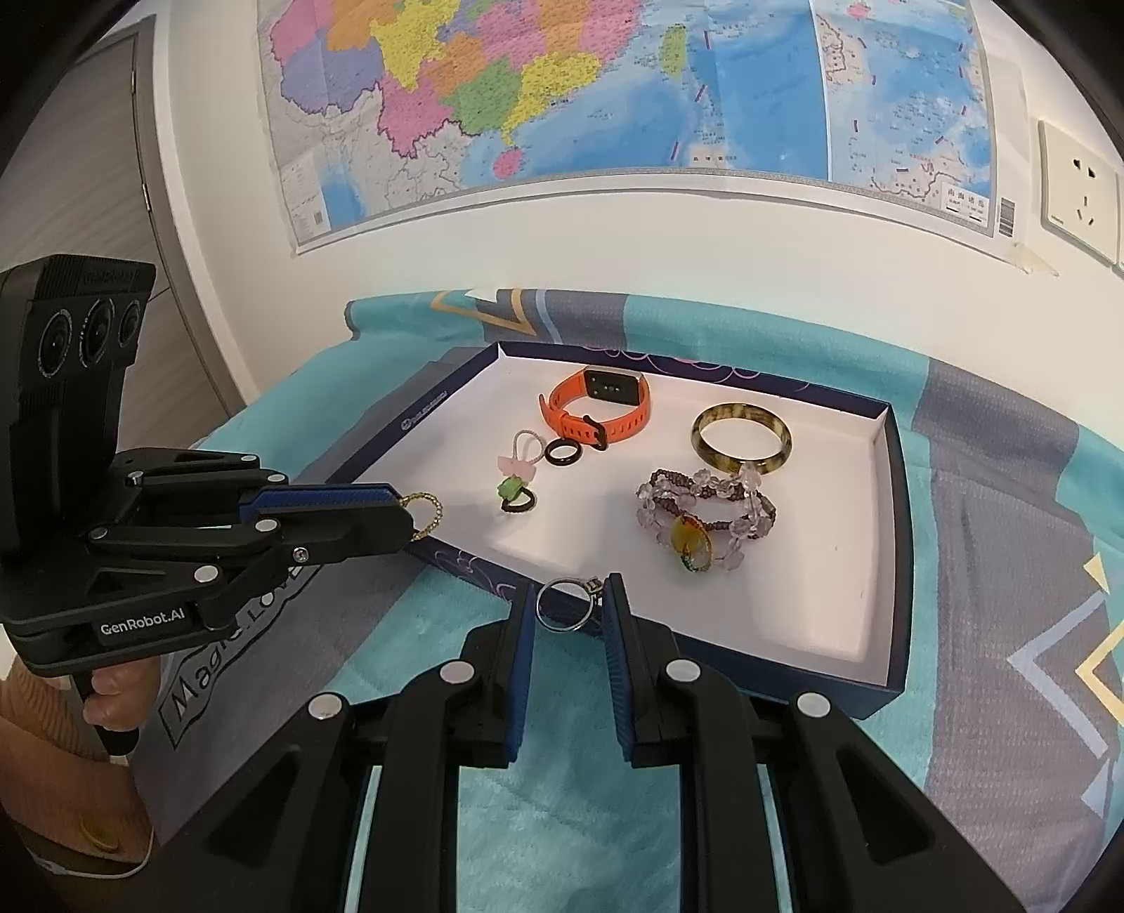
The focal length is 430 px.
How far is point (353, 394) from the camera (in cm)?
37.9
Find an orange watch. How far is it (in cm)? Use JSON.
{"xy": [603, 385], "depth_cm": 28.6}
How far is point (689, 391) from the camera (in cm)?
27.6
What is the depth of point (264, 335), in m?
0.848
